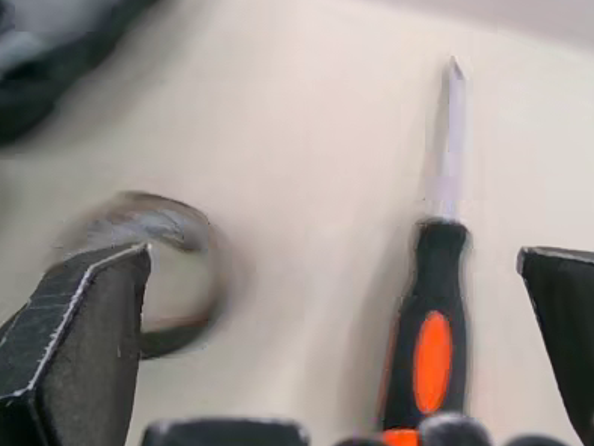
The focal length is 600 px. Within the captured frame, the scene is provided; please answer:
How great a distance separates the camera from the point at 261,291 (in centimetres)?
19.7

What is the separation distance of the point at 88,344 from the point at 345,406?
0.120 m

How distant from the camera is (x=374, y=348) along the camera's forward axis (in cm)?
18.9

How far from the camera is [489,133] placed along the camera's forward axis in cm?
25.5

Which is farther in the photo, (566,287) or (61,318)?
(566,287)

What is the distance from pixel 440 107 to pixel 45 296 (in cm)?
21.9

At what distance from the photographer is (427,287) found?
186 mm

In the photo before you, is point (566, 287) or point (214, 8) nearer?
point (566, 287)

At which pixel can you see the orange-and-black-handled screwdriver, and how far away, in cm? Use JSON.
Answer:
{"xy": [425, 341], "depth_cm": 16.9}

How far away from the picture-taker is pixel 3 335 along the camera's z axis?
0.221 feet

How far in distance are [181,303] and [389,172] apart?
10.0 cm

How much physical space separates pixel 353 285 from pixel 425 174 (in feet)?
0.204

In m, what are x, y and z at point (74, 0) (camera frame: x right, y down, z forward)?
(-0.090, -0.090, 0.243)

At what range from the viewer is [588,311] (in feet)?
0.275

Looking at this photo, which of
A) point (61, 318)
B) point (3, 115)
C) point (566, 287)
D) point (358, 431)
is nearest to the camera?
point (61, 318)

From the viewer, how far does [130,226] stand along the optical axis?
0.194 m

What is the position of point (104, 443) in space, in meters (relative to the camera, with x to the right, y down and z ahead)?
(-0.024, 0.028, 0.074)

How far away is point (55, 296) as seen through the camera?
0.239 ft
